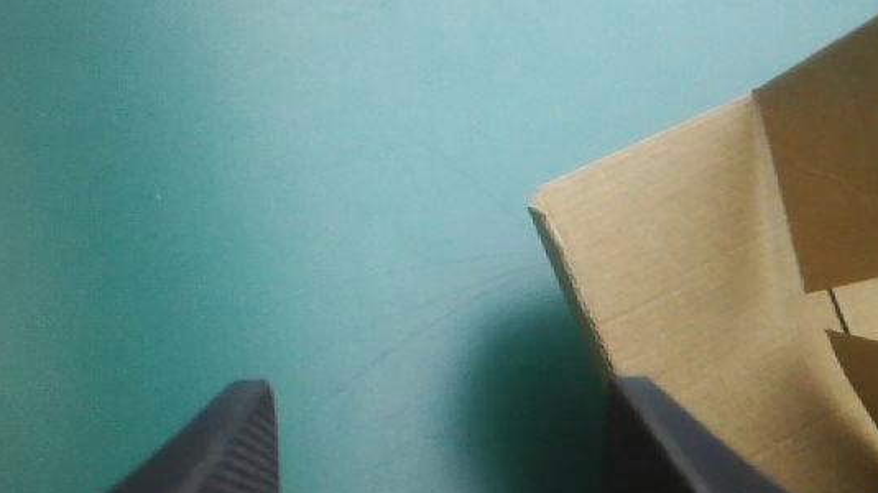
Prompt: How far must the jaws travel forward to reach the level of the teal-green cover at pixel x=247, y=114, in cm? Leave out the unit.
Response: 30

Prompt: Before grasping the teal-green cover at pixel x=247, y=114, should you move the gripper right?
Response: No.

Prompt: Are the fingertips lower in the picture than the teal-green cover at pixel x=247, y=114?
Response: Yes.

